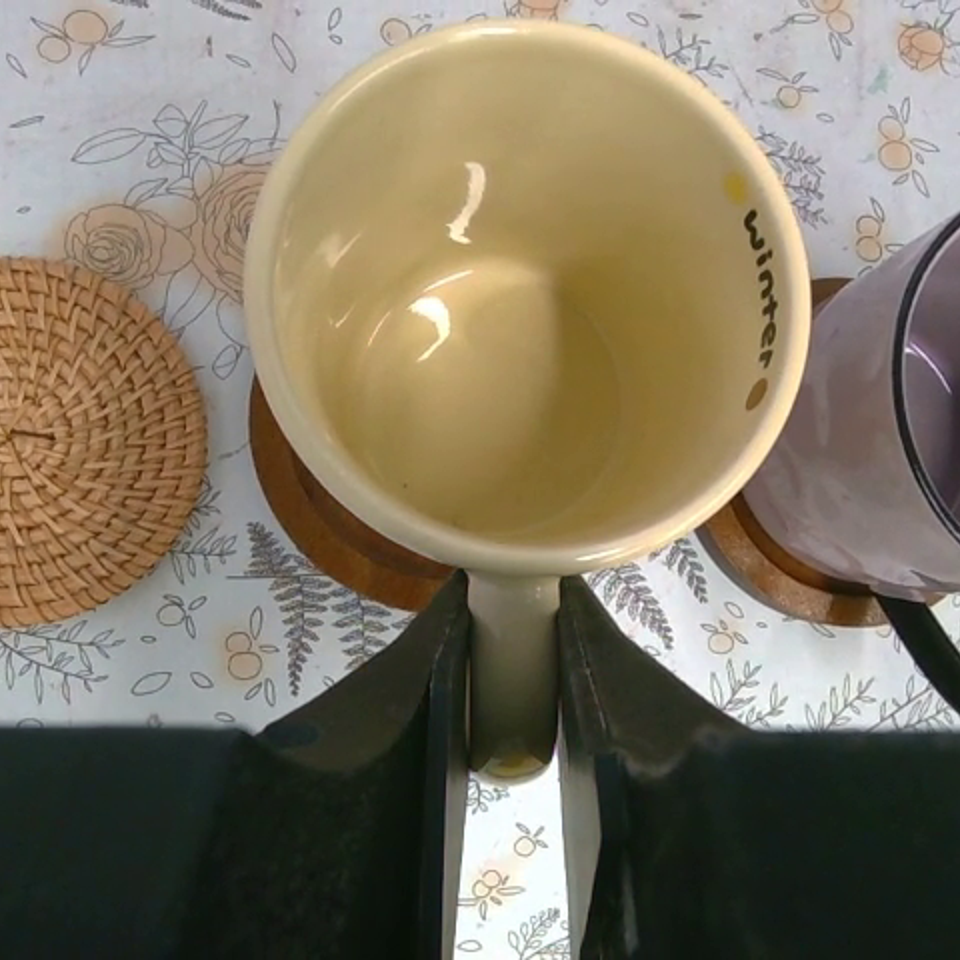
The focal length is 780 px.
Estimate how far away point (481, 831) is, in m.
0.22
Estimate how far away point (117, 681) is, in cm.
20.7
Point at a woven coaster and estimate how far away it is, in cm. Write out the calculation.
Position in the image: (45, 435)
Opposite edges: (47, 263), (47, 621)
Size in the image = 621 - 263 = 358 px
Actual size: about 9.6 cm
Depth = focal length * actual size / size in the image = 780 * 9.6 / 358 = 20.9 cm
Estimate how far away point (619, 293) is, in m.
0.15
